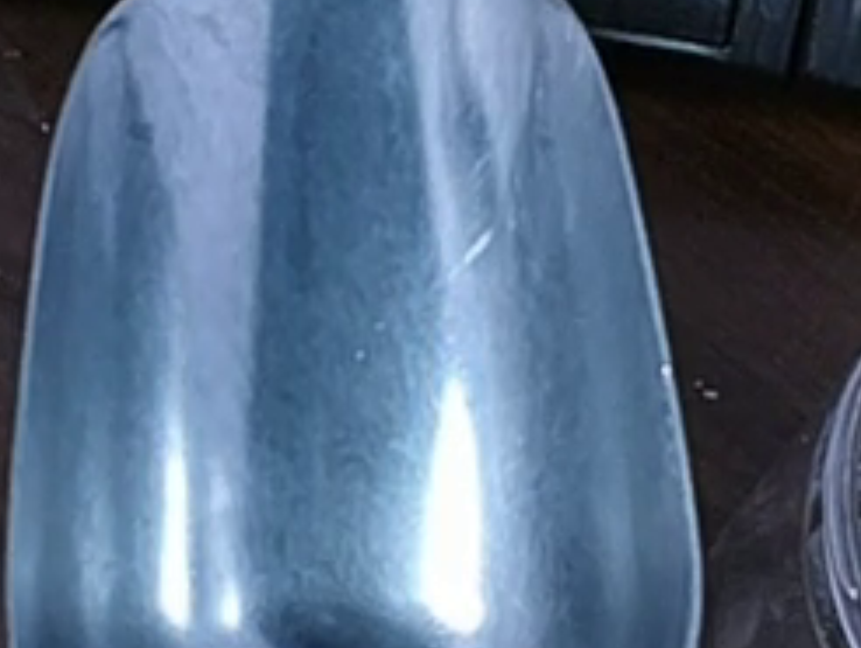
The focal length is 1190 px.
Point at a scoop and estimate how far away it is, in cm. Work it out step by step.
Location: (358, 565)
Edges: (8, 556), (698, 556)
Apparent span = 698 − 8 = 690 px
Actual span ≈ 5.8 cm
Distance from the camera = focal length × actual span ÷ apparent span = 1190 × 5.8 ÷ 690 = 10.0 cm
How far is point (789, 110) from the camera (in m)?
0.285
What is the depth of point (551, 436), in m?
0.106
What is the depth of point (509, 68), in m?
0.120
